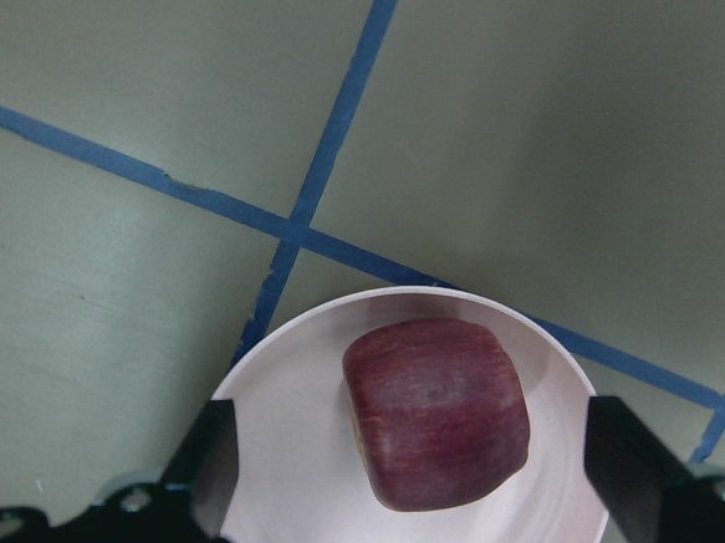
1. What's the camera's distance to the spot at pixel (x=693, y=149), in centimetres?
27.0cm.
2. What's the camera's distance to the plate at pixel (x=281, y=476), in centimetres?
27.9cm.
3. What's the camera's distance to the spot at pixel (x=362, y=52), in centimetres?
25.2cm.
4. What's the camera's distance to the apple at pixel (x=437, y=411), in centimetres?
20.7cm.
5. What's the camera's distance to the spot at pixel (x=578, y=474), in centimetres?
27.6cm.
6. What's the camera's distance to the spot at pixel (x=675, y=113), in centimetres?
26.7cm.
